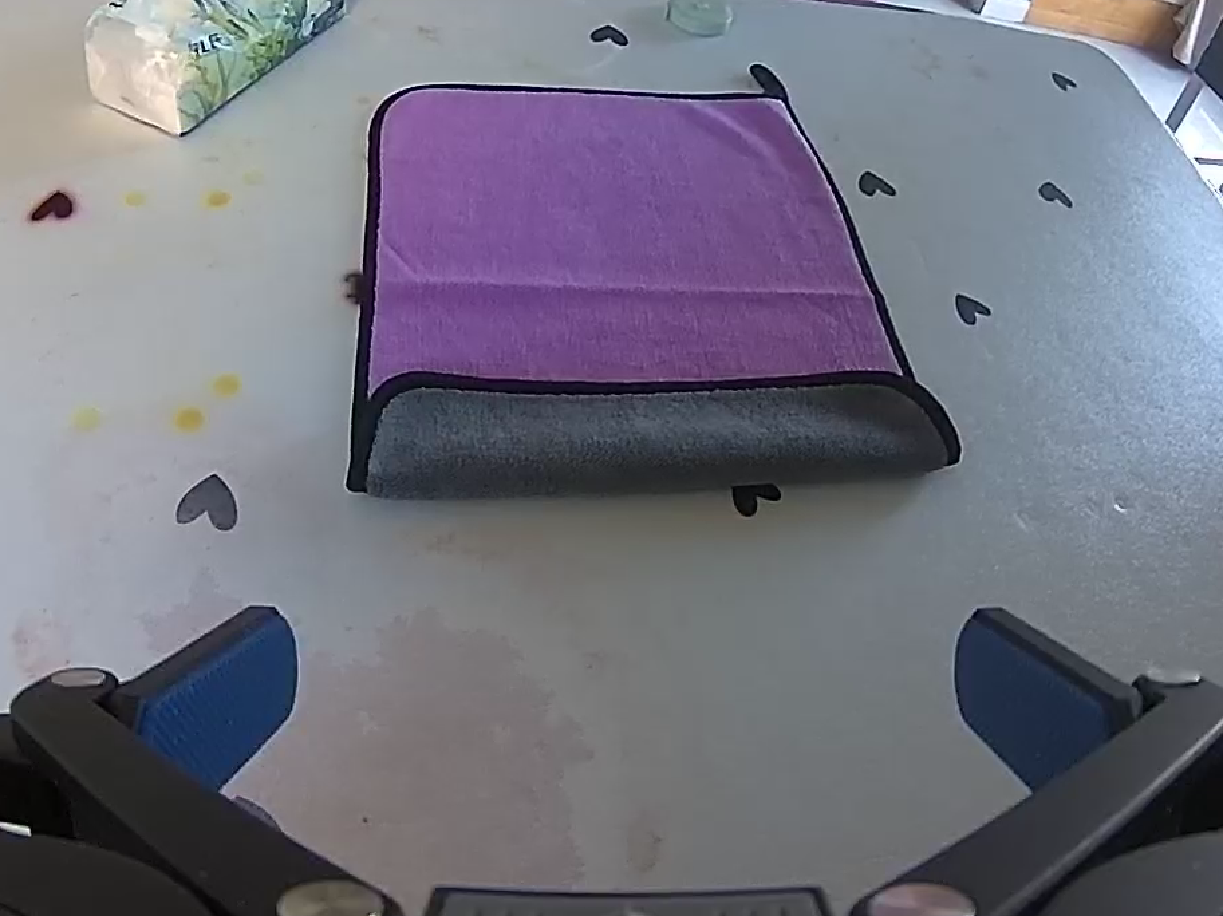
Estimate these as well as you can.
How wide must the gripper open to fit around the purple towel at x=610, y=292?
0.286m

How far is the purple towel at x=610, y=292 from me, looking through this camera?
0.525m

